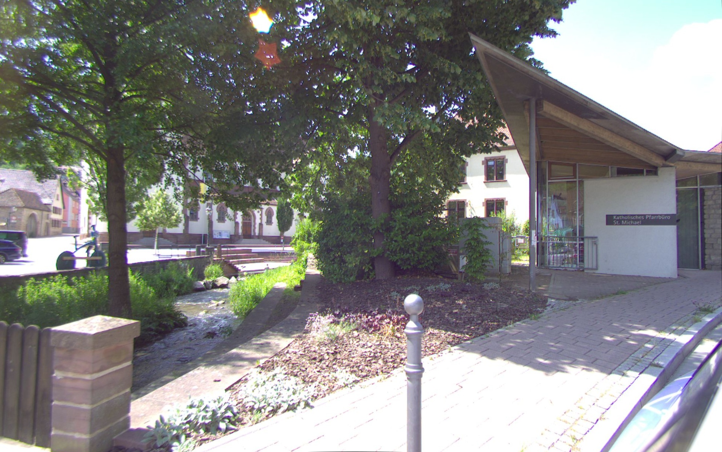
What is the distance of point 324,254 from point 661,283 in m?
8.76

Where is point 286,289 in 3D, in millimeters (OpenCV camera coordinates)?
(-2617, 2472, 14090)

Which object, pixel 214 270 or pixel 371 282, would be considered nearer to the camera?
pixel 371 282

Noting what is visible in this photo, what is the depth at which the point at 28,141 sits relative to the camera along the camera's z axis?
10.9 metres

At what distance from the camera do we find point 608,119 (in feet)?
28.9

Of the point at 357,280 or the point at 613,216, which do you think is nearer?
the point at 357,280

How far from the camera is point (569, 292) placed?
7741 mm

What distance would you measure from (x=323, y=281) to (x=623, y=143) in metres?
8.67

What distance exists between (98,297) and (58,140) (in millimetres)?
5875

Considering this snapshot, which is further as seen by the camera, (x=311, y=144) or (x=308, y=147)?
(x=311, y=144)

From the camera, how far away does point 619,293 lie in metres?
7.80

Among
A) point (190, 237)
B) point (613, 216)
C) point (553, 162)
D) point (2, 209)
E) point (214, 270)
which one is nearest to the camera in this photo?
point (613, 216)

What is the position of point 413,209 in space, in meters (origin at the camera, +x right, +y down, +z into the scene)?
(1.61, -0.32, 10.49)

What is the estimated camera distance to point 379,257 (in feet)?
32.4

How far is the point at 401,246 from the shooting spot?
9383 mm

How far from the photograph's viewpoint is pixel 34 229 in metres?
62.4

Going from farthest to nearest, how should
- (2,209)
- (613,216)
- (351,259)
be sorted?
(2,209), (613,216), (351,259)

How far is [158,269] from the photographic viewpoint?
2034 centimetres

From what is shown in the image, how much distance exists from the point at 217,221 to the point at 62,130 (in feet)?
142

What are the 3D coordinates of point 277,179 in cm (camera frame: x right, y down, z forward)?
(-280, -145, 1328)

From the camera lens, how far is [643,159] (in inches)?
441

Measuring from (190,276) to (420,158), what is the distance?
48.2 ft

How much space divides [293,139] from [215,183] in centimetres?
374
